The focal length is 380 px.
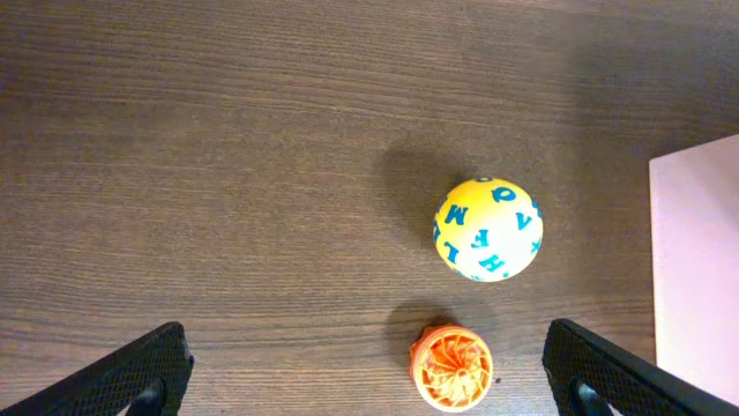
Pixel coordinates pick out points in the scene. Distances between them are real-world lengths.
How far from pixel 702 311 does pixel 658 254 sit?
0.052 m

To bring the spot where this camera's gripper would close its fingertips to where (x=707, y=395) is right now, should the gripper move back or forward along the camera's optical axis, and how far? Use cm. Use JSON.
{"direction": "back", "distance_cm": 3.6}

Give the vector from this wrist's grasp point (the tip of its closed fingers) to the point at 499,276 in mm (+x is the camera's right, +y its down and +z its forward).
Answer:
(77, 6, 127)

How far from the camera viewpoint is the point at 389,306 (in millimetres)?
261

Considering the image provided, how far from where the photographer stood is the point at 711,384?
0.236m

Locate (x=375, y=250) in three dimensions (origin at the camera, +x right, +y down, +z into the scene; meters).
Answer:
(0.003, 0.029, 0.264)

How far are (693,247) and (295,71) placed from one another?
1.000 ft

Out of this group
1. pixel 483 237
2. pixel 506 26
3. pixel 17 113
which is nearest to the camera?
pixel 483 237

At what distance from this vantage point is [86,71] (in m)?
0.254

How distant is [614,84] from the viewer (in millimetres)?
309

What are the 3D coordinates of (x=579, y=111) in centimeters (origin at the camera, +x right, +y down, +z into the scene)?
(16.8, -7.9, 30.1)

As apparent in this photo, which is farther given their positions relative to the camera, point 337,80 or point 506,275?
point 337,80

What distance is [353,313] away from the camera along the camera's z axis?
0.257 meters

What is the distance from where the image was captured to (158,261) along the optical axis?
244mm

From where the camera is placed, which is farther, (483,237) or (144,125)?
(144,125)

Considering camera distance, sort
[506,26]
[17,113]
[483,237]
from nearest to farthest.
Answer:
[483,237] < [17,113] < [506,26]

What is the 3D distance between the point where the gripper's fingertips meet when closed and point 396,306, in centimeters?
17.0

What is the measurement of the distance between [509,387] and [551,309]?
64mm

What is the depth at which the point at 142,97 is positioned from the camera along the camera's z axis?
257mm

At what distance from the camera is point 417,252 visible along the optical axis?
0.268 metres

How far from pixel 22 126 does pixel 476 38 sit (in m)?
0.328

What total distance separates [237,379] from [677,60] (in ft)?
1.417

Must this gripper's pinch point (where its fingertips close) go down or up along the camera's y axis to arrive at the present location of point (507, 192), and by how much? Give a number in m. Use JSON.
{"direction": "up", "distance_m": 0.043}

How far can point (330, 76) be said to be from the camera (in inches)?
10.89

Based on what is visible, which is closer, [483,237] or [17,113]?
[483,237]

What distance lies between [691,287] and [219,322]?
31.8 centimetres

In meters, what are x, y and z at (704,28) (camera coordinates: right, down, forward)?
(0.295, -0.160, 0.329)
